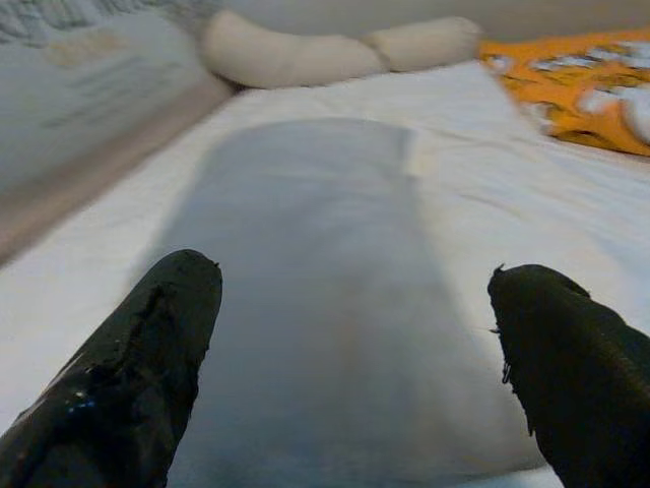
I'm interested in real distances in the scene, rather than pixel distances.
Question: Estimate the distance that separates the spot at pixel <432, 192> and the spot at pixel <113, 280>. Reply in plain English.
Answer: About 41.5 centimeters apart.

Question: The spot at pixel <618, 122> and the spot at pixel <597, 60>: which is further from the camera? Reply in plain English.
Answer: The spot at pixel <597, 60> is further away.

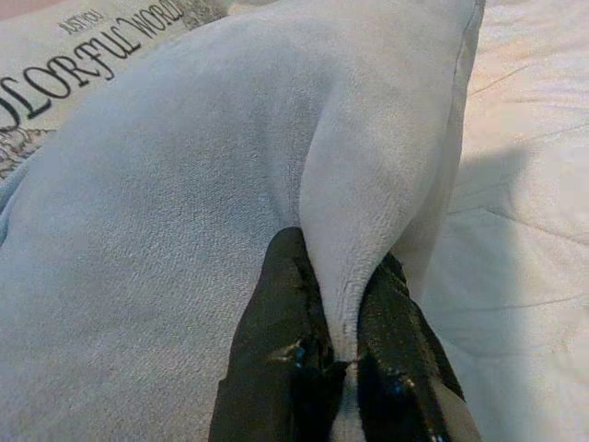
Question: Estimate the distance that separates the spot at pixel <17, 75> and the cloth at pixel <344, 239>. Reply in plain English.
Answer: About 56.7 centimeters apart.

Question: The spot at pixel <113, 21> and the cloth at pixel <344, 239>: which is further from the camera? Reply in plain English.
Answer: The spot at pixel <113, 21> is further away.

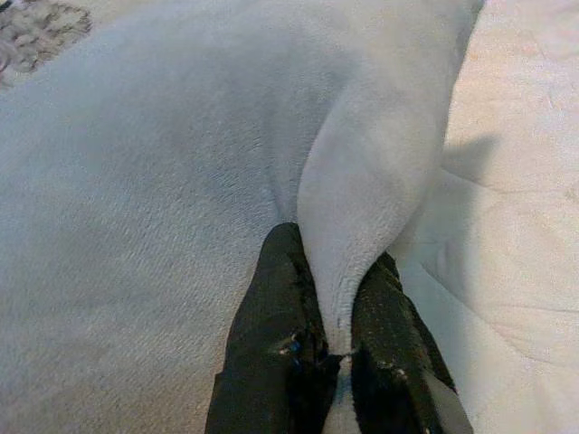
Question: Estimate the distance that separates the pillow at pixel <164, 181> and the spot at pixel <272, 307>. Reply in plain English.
Answer: About 4.9 centimeters apart.

Question: The pillow at pixel <164, 181> and the spot at pixel <272, 307>: which is further from the camera? Reply in plain English.
Answer: The pillow at pixel <164, 181> is further away.

